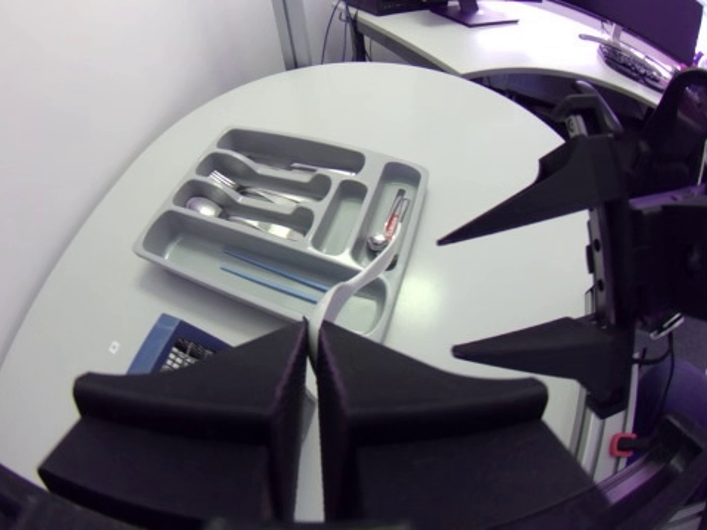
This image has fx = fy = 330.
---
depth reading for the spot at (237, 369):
2.5 inches
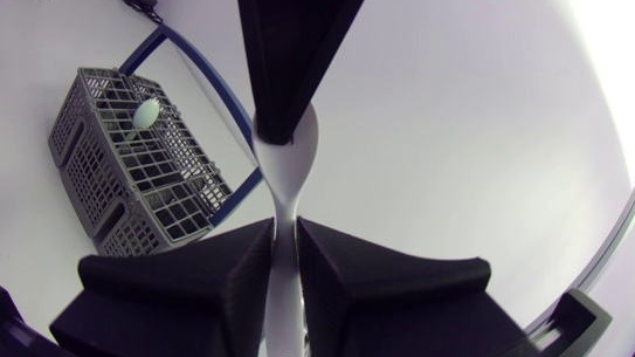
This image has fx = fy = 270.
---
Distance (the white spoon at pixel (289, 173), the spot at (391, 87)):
26.3 inches
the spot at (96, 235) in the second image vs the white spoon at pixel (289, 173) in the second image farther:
the spot at (96, 235) in the second image
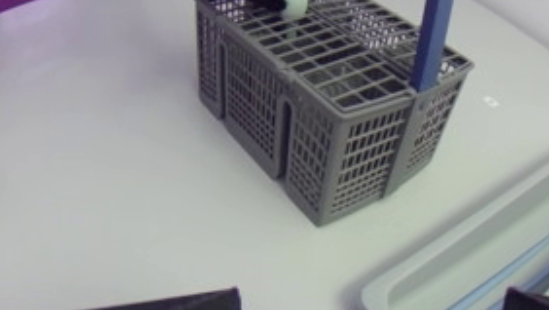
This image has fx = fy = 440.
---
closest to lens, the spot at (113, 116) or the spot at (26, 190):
the spot at (26, 190)
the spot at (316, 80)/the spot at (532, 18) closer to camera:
the spot at (316, 80)
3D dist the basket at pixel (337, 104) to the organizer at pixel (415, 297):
6.0 inches
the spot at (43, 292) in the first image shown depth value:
16.7 inches
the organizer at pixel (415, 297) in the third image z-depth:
11.9 inches
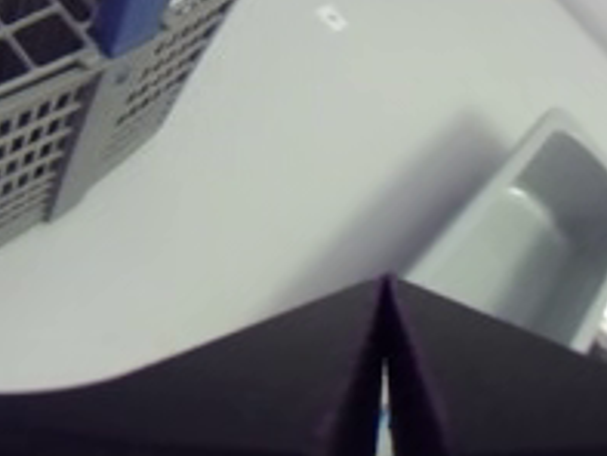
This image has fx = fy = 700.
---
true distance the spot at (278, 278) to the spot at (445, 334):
9.9 inches
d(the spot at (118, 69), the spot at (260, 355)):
5.8 inches
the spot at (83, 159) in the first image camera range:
18.6 inches
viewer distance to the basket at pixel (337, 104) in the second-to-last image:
10.9 inches
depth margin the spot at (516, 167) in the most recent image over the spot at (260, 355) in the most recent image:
11.0 inches
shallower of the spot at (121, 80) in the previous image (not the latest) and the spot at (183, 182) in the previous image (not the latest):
the spot at (183, 182) in the previous image (not the latest)
